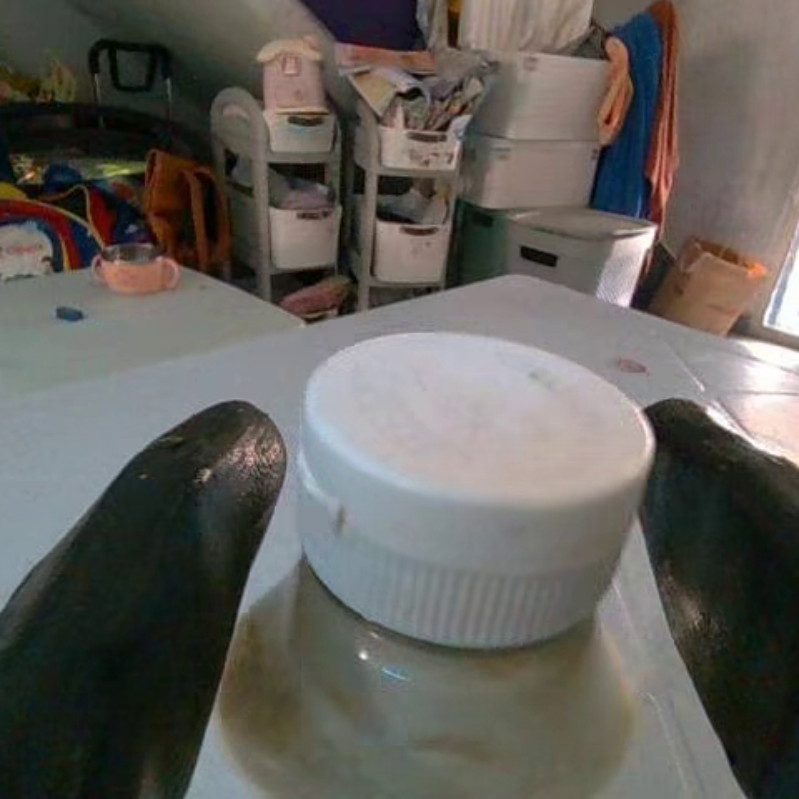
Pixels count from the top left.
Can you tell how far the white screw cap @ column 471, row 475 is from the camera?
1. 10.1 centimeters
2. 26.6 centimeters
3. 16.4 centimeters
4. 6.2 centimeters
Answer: 4
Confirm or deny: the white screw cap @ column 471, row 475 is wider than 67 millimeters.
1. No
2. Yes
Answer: 1
